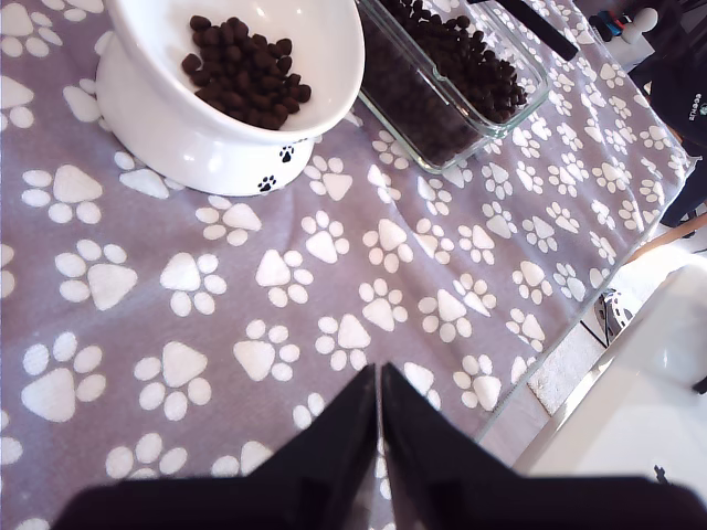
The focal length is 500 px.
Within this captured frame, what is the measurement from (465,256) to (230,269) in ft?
0.54

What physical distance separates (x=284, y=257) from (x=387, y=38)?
6.11 inches

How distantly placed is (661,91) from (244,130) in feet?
5.87

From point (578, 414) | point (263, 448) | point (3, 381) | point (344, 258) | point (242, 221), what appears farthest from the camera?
point (578, 414)

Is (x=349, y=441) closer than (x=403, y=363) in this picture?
Yes

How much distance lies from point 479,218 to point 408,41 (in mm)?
132

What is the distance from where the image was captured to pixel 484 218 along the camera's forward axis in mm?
369

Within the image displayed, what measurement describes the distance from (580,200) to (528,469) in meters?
0.26

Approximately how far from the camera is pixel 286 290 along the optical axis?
0.852 ft

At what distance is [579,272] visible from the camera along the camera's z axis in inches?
15.58

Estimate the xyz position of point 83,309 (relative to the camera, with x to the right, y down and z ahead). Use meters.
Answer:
(-0.115, 0.016, 0.209)

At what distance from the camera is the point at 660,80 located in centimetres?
162.1

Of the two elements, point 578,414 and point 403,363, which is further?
point 578,414

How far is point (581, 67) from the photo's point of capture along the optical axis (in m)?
0.58

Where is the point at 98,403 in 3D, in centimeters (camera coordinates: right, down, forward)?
(-10.3, 5.2, 19.8)

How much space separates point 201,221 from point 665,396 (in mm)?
341

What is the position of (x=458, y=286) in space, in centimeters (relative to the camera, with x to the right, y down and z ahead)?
(6.3, 1.0, 32.3)

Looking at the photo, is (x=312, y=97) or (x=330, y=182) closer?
(x=312, y=97)

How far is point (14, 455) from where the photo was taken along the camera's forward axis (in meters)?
0.18

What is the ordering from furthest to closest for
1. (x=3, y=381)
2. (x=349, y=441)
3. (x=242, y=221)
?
(x=242, y=221) > (x=3, y=381) > (x=349, y=441)

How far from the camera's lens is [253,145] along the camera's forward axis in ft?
0.78

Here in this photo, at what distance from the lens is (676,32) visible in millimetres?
1657

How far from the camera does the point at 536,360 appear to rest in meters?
0.32
